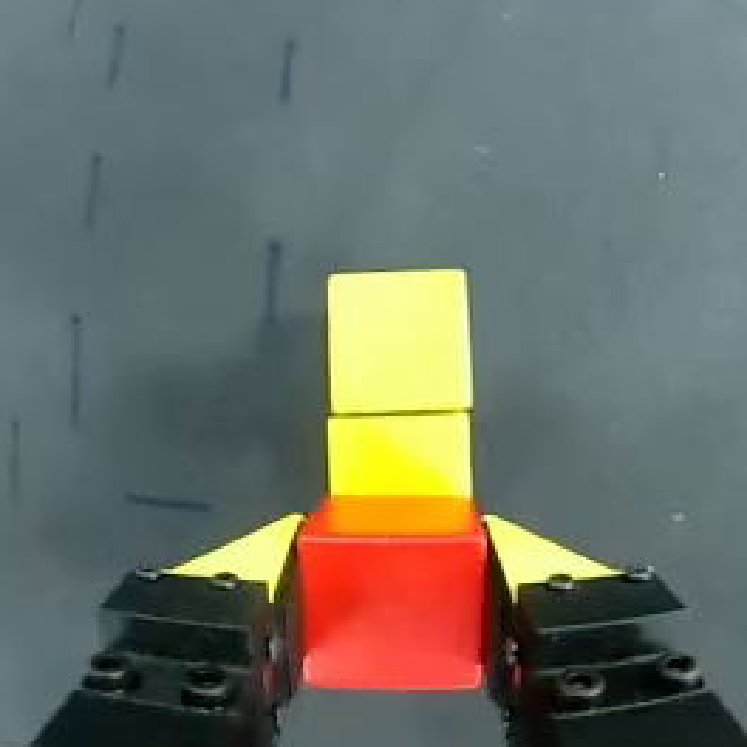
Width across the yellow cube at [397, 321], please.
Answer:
0.030 metres
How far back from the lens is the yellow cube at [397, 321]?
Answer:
0.129 metres
